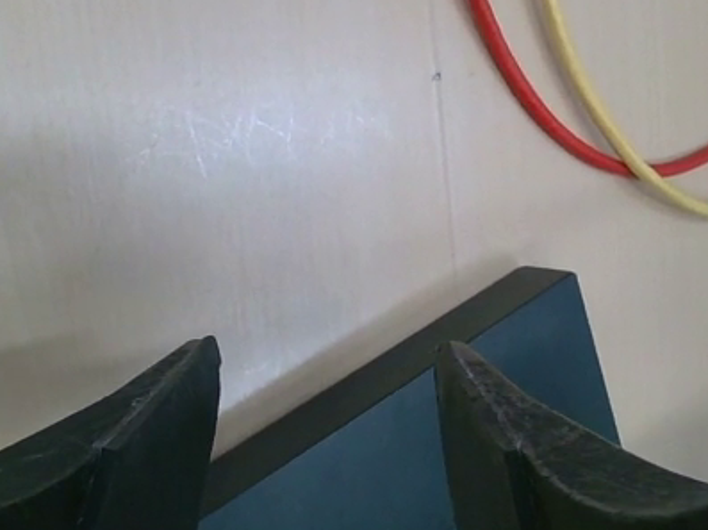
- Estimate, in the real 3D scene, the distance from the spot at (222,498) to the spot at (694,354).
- 23.3 centimeters.
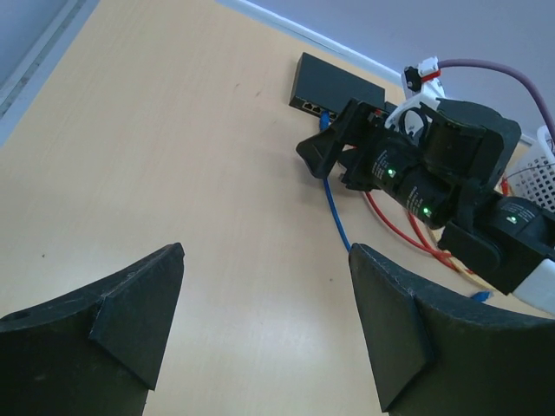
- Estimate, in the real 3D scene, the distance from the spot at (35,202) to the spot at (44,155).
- 5.6 centimeters.
